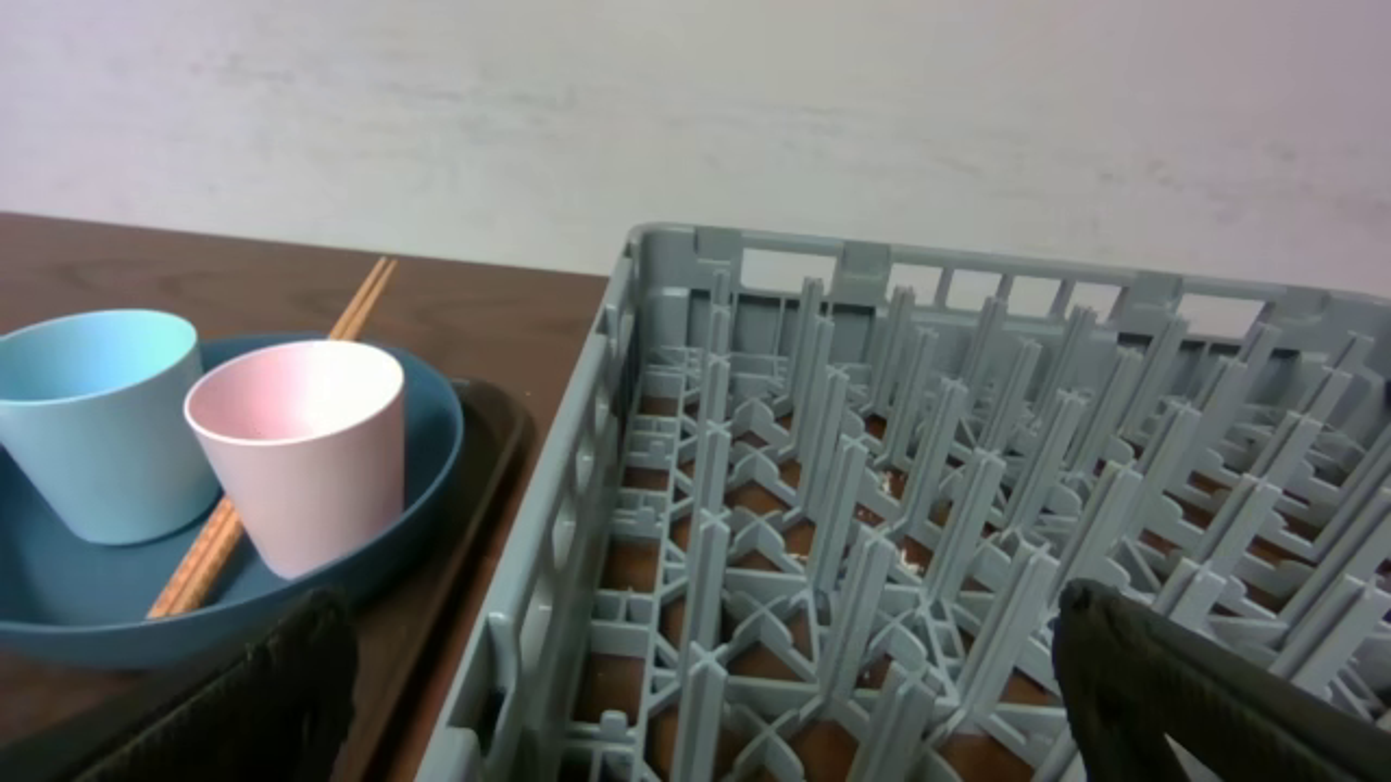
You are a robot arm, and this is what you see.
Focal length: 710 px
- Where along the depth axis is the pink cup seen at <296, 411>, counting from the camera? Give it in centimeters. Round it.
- In camera coordinates, the pink cup seen at <296, 411> has a depth of 30 cm.
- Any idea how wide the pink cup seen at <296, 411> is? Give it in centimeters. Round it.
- The real-world width of the pink cup seen at <296, 411> is close to 7 cm.
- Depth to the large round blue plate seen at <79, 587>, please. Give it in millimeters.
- The camera sees the large round blue plate seen at <79, 587> at a depth of 286 mm.
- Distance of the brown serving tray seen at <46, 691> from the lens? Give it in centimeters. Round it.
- The camera sees the brown serving tray seen at <46, 691> at a depth of 25 cm.
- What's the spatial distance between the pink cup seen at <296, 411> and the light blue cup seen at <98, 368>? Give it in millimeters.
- Taking depth into account, the pink cup seen at <296, 411> and the light blue cup seen at <98, 368> are 89 mm apart.
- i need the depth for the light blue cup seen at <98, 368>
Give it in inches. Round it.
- In this image, the depth of the light blue cup seen at <98, 368> is roughly 12 in.
